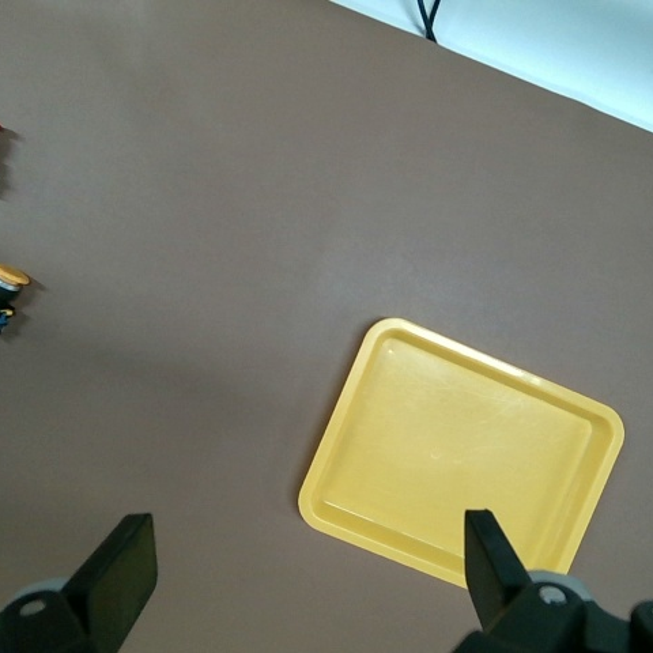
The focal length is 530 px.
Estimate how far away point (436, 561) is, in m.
0.62
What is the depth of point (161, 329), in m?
0.62
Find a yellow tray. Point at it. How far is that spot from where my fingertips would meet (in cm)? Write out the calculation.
Where the fingertips would meet: at (310, 520), depth ≈ 16.4 cm
Yellow tray: at (440, 431), depth ≈ 63.7 cm
Ahead = object depth - fingertip depth = 63.7 - 16.4 = 47.3 cm
Right of the fingertips ≈ 12.6 cm
Down from the fingertips ≈ 6.5 cm
Distance = √(ahead² + right² + down²) = √(47.3² + 12.6² + 6.5²) = 49.4 cm
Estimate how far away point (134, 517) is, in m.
0.14
